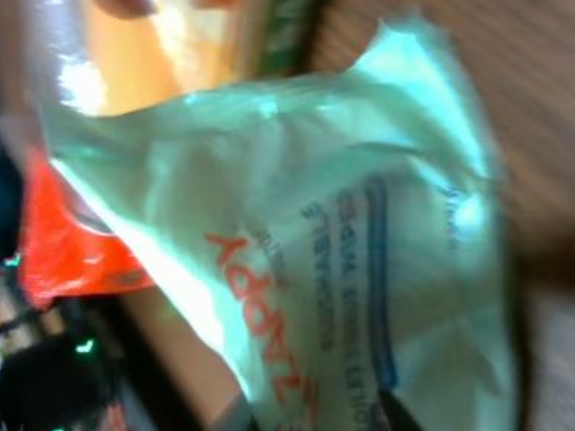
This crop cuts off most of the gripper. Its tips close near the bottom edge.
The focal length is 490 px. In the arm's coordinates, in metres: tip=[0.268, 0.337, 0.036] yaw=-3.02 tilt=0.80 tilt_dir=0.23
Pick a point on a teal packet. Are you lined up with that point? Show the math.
Teal packet: at (293, 193)
Where the gripper would land if lowered vertically: (447, 313)
Gap right in the image: about -0.010 m
Gap up in the image: about 0.043 m
Image right, in the arm's axes = (cos(yaw), sin(yaw)) = (cos(-3.02), sin(-3.02)) = (-0.993, -0.121)
Image up, in the arm's axes = (-sin(yaw), cos(yaw)) = (0.121, -0.993)
Move = gap right * image right + gap up * image up = -0.010 * (-0.993, -0.121) + 0.043 * (0.121, -0.993) = (0.015, -0.041) m
Target = tip + move = (0.268, 0.337) + (0.015, -0.041) = (0.283, 0.296) m
Distance to move = sqrt(0.015^2 + (-0.041)^2) = 0.044 m
Lined up (within 0.02 m)? 0.044 >= 0.02, so no
